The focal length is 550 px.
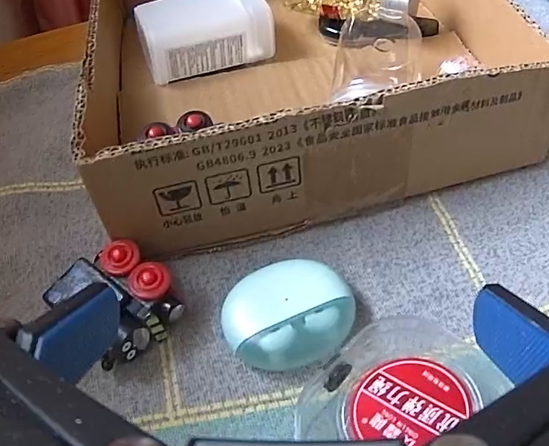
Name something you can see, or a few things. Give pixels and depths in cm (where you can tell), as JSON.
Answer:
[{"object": "black-and-red toy", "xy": [125, 291]}, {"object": "small red toy", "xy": [198, 119]}, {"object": "clear glass", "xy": [377, 61]}, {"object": "mint earbud case", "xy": [288, 317], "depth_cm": 23.3}, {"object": "cardboard box", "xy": [340, 135], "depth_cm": 24.3}, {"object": "clear red-labelled tub", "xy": [400, 395]}]

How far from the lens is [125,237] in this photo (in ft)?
0.850

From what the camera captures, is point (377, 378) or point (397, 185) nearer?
point (377, 378)

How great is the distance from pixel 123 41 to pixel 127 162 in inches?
8.25

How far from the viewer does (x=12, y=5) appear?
64.8 cm

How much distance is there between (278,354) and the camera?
0.758 ft

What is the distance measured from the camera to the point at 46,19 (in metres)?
0.690

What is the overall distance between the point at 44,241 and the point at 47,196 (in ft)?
0.113

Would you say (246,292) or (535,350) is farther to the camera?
(246,292)

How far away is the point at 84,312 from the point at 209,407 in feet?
0.415

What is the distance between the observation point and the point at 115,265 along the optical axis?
0.247 meters

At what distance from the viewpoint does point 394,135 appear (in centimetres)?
25.1

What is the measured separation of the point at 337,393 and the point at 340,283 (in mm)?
59

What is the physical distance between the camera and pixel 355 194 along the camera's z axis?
0.277 metres

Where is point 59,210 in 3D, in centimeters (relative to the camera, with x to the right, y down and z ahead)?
(-12.3, -0.5, 30.1)

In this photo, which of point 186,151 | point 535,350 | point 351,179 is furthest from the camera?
point 351,179

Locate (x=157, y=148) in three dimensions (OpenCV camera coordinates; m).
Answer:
(-0.048, -0.030, 0.224)

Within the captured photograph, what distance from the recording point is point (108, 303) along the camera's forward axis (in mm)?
132
